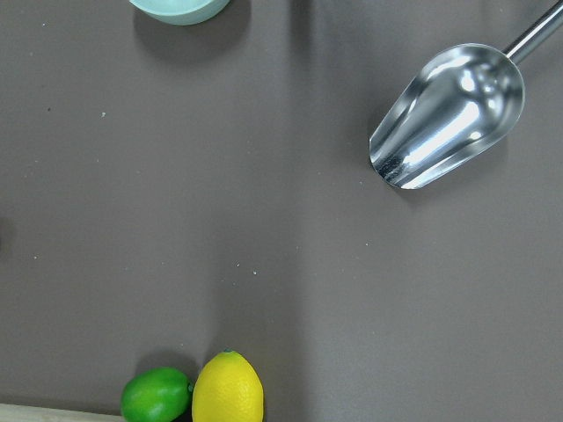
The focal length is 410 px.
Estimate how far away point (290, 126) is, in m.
0.433
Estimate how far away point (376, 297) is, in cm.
40.8
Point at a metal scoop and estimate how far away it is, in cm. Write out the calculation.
Position in the image: (462, 103)
Opposite edges: (447, 49), (501, 138)
Size in the image = √((501 − 447)² + (138 − 49)²) = 104 px
Physical size ≈ 9.7 cm
Depth = focal length × physical size ÷ size in the image = 410 × 9.7 ÷ 104 = 38.2 cm
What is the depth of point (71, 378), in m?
0.441
